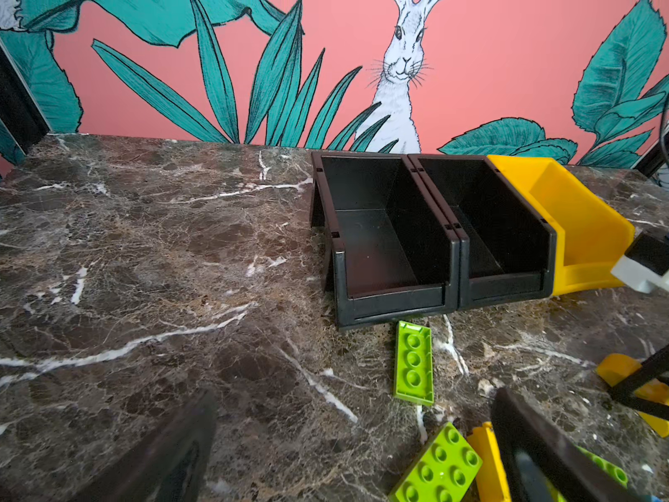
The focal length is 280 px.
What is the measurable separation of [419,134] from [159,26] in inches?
16.60

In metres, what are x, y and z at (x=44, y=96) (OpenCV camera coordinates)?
(-0.402, -0.201, 0.409)

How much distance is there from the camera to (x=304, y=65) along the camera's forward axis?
0.421m

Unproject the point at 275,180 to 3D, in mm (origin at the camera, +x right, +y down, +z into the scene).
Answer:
(-83, -95, 406)

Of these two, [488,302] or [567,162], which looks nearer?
[488,302]

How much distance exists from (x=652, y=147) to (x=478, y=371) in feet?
2.569

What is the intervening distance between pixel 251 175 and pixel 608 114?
71.9 centimetres

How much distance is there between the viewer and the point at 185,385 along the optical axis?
23.1 centimetres

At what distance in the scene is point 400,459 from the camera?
0.214 m

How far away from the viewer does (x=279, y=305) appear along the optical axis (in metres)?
0.284

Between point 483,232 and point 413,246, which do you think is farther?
point 483,232

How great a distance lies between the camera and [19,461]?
7.64 inches

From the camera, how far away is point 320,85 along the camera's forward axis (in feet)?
1.451

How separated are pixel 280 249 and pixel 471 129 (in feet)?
1.457

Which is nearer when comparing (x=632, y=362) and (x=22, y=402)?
(x=22, y=402)

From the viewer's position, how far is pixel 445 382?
9.99 inches

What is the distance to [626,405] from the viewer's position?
9.74 inches

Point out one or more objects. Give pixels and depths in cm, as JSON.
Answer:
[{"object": "green lego", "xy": [413, 361], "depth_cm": 25.4}]
